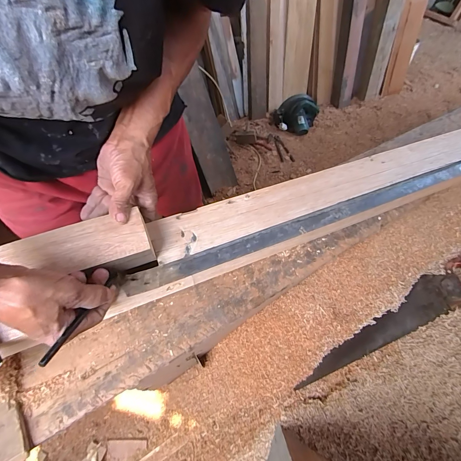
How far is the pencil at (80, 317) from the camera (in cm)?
32.6
